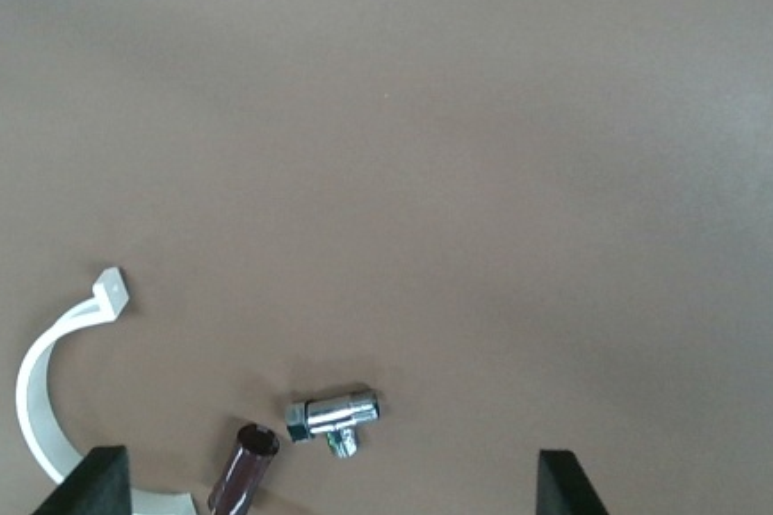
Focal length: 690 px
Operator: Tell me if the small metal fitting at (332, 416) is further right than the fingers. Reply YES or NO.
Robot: NO
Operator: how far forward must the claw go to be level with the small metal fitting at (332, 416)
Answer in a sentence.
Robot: The remaining forward travel before the fingers are even with the small metal fitting at (332, 416) is 10.5in.
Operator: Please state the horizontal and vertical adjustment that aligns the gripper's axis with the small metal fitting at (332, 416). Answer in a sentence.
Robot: To center the small metal fitting at (332, 416) on the tool axis, the gripper moves 0.7in to the left and 3.2in down.
